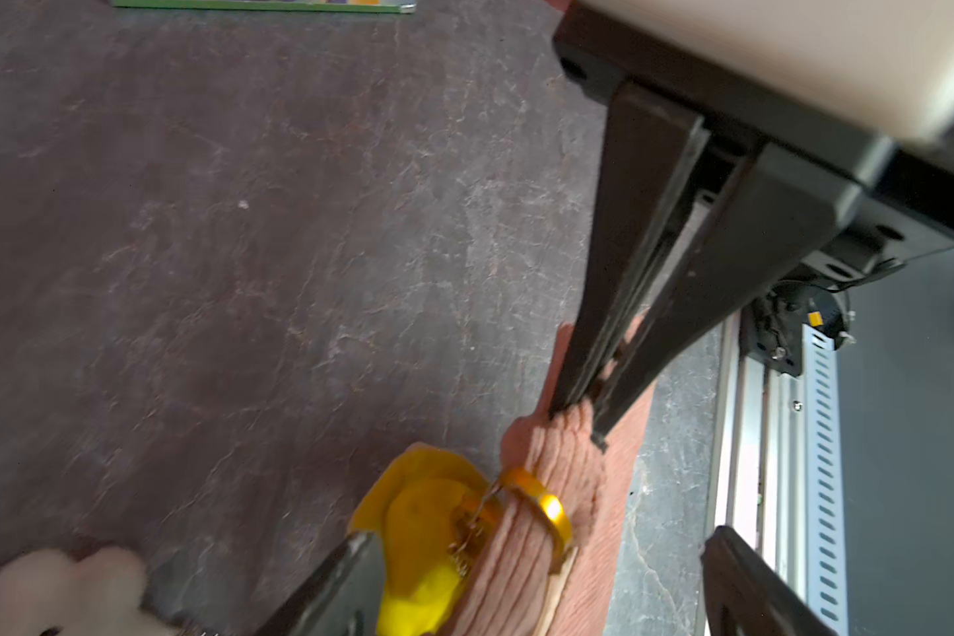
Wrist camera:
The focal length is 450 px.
How far away along the pointing direction is the decoration at column 49, row 625 from the gripper fingertips? Round it.
Answer: 6 cm
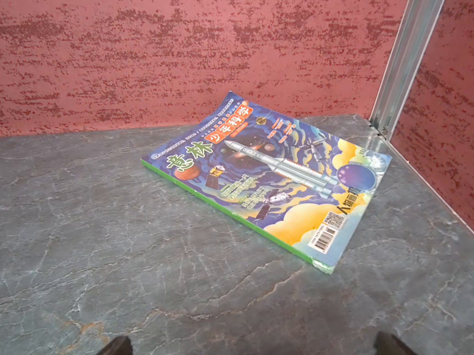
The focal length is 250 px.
How far away along the pointing direction is the colourful magazine at column 269, row 180 from the gripper fingertips? Round it.
Answer: 22 cm
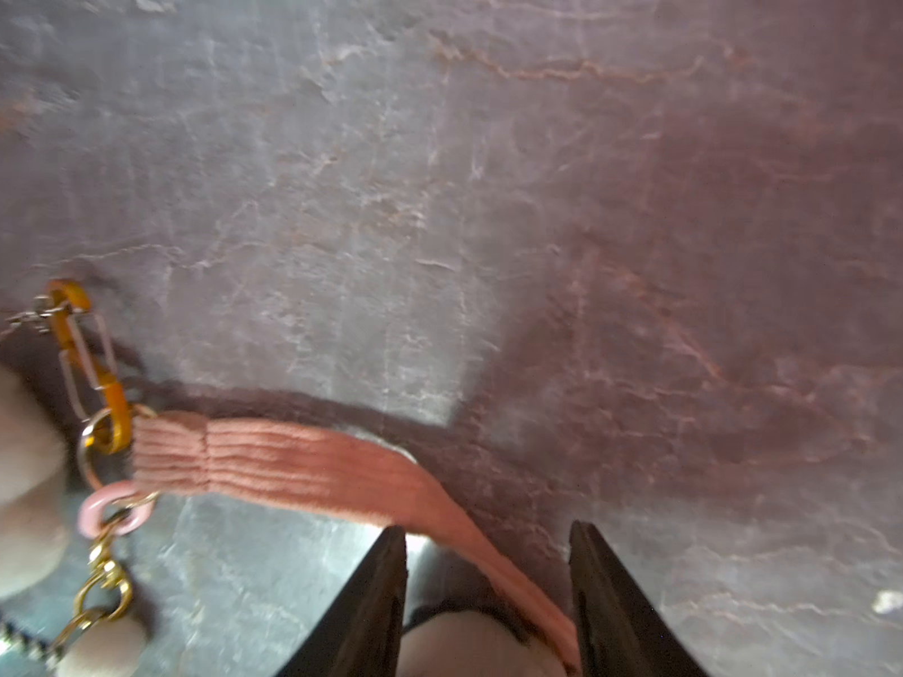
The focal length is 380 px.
How far away along the pointing direction is the pink strap at column 301, row 464 from the gripper fingertips? Round it.
Answer: 2 cm
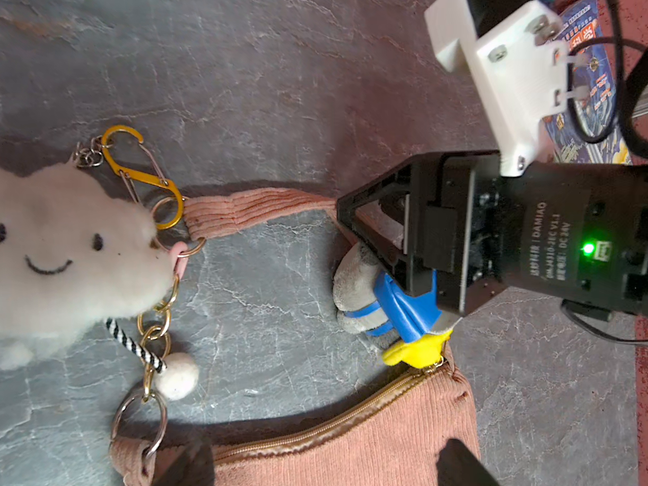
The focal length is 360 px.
How far away along the pointing direction is the blue-and-yellow toy at column 402, row 314 from the gripper fingertips? Round it.
Answer: 11 cm
